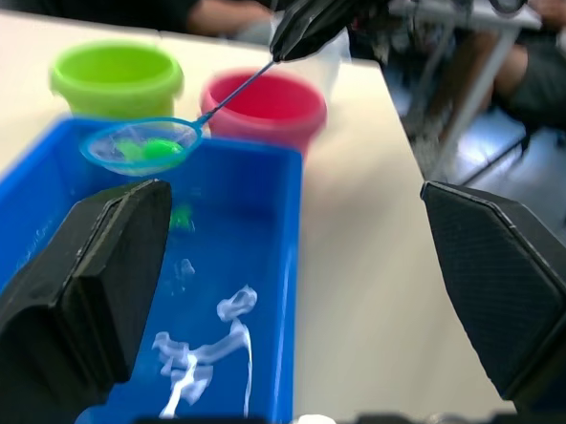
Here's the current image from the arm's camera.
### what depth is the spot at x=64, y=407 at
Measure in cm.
Depth: 6.1 centimetres.

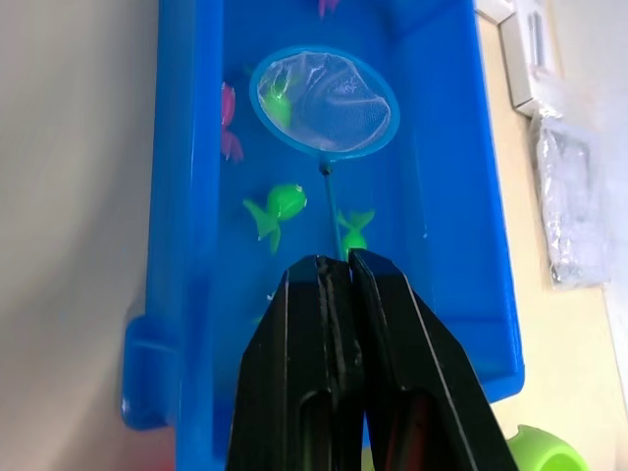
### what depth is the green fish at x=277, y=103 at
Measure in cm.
Depth: 18.5 centimetres.

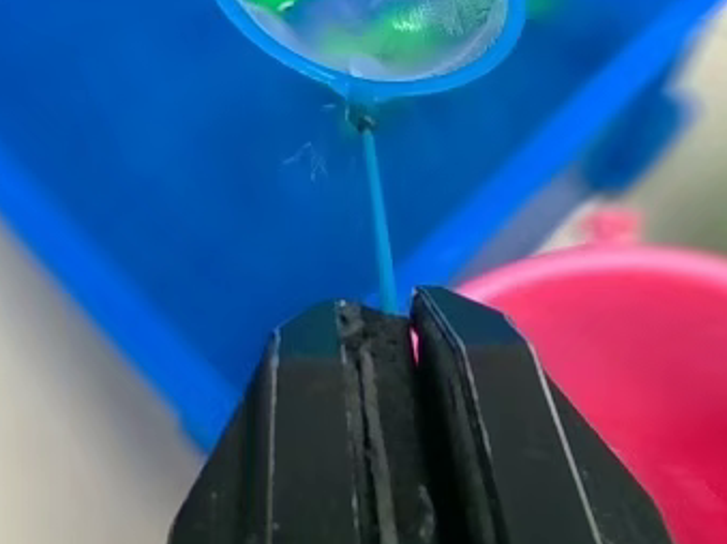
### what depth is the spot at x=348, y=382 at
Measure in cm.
Depth: 7.1 centimetres.

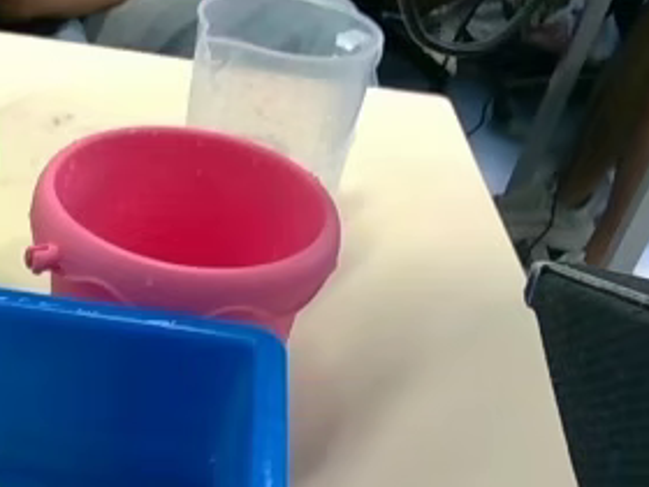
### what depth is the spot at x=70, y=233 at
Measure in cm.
Depth: 30.1 centimetres.

